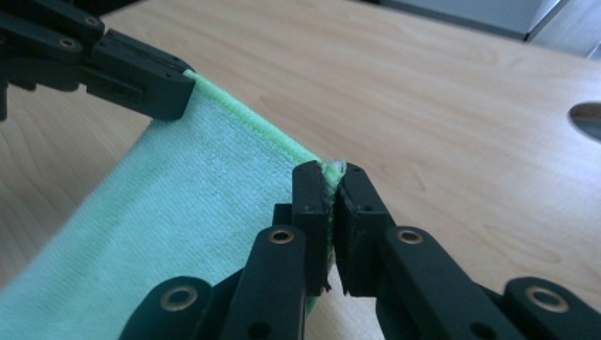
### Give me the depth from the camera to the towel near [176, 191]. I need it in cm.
13cm

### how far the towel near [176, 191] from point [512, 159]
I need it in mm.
208mm

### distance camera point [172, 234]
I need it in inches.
5in

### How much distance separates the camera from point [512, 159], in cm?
20cm

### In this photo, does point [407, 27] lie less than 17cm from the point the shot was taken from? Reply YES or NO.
NO

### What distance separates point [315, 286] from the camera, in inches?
3in

